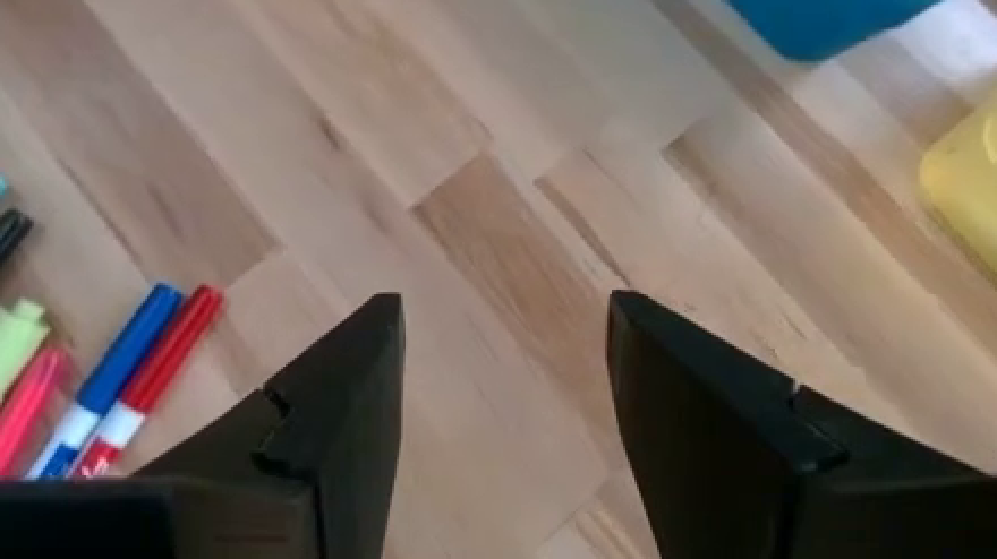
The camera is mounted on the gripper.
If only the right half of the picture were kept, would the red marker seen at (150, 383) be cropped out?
yes
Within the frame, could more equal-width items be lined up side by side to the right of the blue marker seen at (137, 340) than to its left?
yes
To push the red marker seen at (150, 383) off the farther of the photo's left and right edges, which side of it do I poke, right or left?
left
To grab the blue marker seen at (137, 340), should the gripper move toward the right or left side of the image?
left
